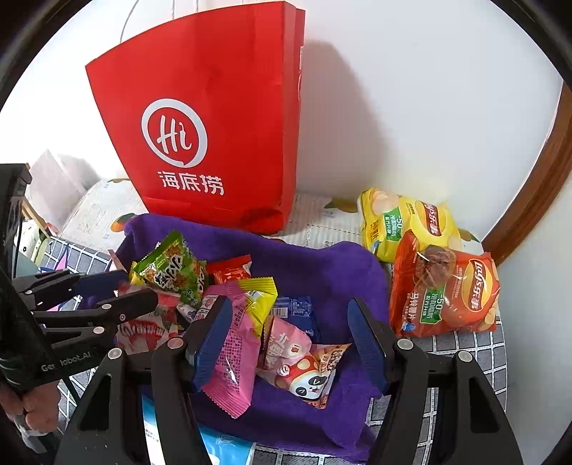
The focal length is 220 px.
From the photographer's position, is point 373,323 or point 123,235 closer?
point 373,323

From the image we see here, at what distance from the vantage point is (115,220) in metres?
0.308

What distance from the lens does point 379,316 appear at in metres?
0.198

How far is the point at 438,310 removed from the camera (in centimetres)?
19.8

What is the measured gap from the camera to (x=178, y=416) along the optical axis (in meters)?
0.040

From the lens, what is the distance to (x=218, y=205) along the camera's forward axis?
25.3 centimetres

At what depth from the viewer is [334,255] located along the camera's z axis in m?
0.246

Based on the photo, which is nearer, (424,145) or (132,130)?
(132,130)

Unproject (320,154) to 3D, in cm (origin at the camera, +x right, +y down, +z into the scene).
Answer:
(4.4, -13.2, 30.7)

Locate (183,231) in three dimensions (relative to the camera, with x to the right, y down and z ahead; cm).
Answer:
(-13.9, -1.6, 26.2)

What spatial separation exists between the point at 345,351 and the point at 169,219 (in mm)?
270

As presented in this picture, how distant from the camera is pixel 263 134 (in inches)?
6.75

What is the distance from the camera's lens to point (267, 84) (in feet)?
0.435

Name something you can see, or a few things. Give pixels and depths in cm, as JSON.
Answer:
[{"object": "strawberry packet", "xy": [142, 329], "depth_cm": 14.5}, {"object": "panda packet", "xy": [307, 375], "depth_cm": 15.4}, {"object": "pink packet", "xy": [232, 357], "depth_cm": 13.5}, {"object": "yellow chip bag", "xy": [408, 218], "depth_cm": 25.6}]

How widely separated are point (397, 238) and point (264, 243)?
0.163 m

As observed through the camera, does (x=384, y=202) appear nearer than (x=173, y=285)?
No

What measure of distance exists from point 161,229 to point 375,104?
0.331m

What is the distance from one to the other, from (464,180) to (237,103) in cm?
36.9
